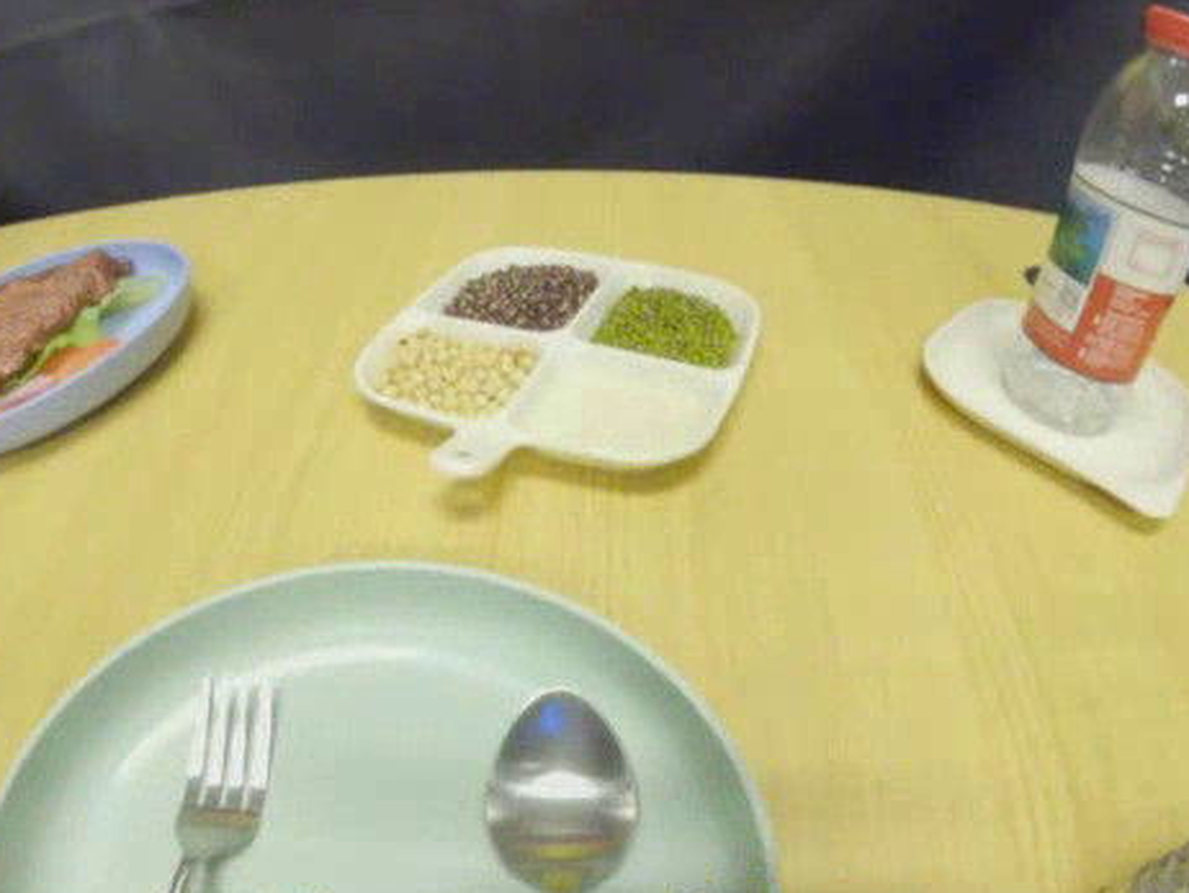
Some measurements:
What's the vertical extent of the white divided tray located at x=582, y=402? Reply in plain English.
The white divided tray located at x=582, y=402 stands 20 mm high.

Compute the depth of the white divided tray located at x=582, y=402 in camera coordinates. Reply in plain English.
From the lens, the white divided tray located at x=582, y=402 is about 327 mm away.

